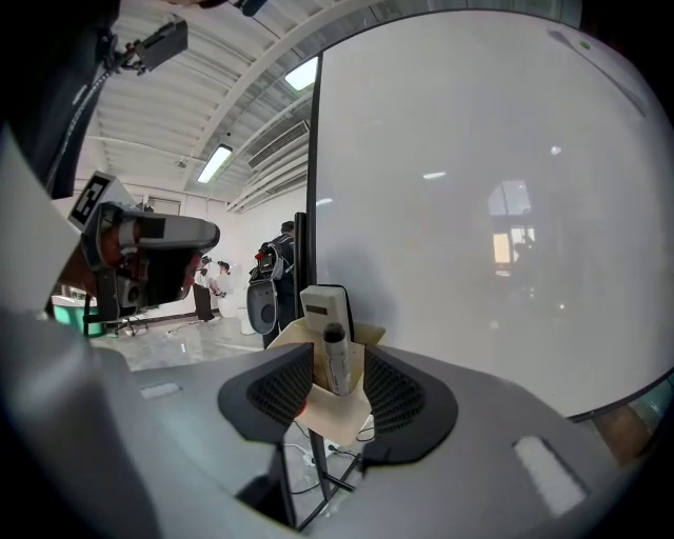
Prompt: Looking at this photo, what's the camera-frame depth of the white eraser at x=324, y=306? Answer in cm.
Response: about 14.5 centimeters

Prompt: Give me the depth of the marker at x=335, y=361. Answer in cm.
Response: about 9.7 centimeters

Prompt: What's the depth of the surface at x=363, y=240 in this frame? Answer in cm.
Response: about 21.1 centimeters

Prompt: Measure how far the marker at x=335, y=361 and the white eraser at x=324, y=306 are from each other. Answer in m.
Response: about 0.056 meters

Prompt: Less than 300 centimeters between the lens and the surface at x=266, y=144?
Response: yep

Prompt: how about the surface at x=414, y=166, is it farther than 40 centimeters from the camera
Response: nope

